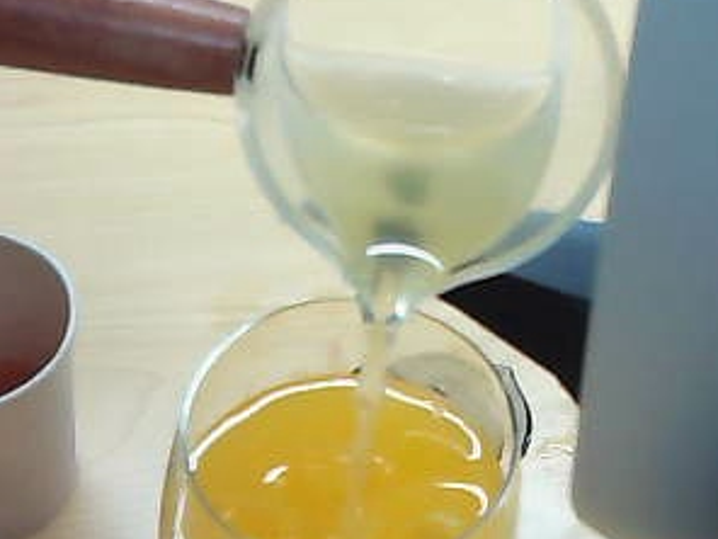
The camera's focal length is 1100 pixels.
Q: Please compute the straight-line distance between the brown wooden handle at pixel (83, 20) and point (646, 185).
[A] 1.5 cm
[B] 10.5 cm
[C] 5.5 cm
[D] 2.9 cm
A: B
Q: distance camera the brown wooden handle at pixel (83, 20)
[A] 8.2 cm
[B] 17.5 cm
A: B
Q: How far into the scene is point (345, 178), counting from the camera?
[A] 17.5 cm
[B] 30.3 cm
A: A
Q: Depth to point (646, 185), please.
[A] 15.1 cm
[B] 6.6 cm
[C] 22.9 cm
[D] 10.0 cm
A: D
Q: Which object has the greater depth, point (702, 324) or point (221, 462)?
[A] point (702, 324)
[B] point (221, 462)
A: B
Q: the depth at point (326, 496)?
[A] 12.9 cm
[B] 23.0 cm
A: B
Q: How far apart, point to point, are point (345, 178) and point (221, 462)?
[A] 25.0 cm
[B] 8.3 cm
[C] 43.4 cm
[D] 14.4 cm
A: B
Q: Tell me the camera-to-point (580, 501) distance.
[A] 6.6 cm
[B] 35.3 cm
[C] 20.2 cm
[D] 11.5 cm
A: D
